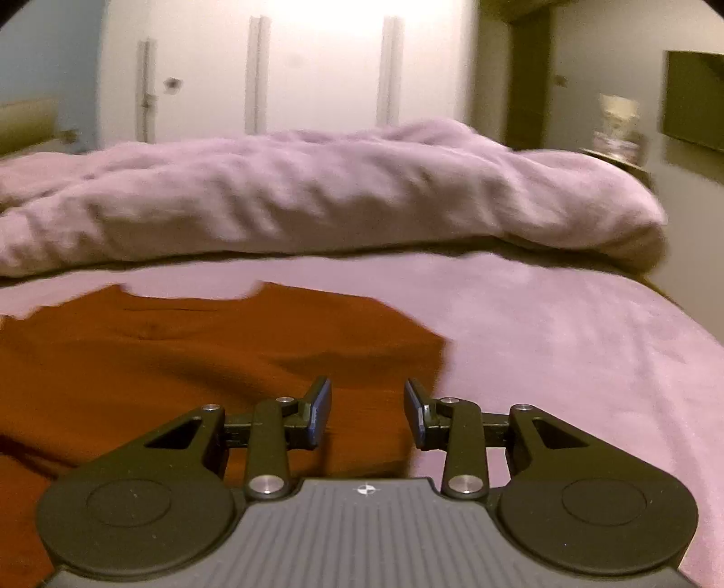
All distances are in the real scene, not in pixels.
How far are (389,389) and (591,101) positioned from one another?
2720 mm

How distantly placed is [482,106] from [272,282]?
3.810m

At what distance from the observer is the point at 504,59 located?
2812 mm

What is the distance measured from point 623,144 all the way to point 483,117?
7.438 feet

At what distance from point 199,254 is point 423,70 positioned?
6.196 feet

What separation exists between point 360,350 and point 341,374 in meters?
0.023

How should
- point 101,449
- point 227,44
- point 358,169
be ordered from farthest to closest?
point 227,44 → point 358,169 → point 101,449

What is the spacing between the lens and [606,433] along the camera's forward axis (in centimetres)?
17.3

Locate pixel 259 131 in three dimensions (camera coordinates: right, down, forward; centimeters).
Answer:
(-64.7, -105.7, 179.8)

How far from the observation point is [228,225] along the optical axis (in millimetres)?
384

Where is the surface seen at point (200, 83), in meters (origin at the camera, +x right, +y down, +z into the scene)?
(-1.034, -1.376, 1.585)

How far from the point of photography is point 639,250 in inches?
15.71

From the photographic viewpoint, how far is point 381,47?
155.6cm

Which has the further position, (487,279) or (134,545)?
(487,279)

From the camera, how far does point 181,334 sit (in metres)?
0.250

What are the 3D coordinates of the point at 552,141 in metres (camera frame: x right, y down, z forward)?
(1.617, -1.408, 2.351)

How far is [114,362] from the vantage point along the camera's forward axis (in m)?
0.211

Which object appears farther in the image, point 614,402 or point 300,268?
point 300,268

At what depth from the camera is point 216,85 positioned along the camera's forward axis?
1606 mm

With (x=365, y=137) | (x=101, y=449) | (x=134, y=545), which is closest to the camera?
(x=134, y=545)

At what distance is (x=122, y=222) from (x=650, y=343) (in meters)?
0.650

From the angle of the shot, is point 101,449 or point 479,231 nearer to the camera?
point 101,449

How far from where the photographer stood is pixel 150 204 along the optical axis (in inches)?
14.16
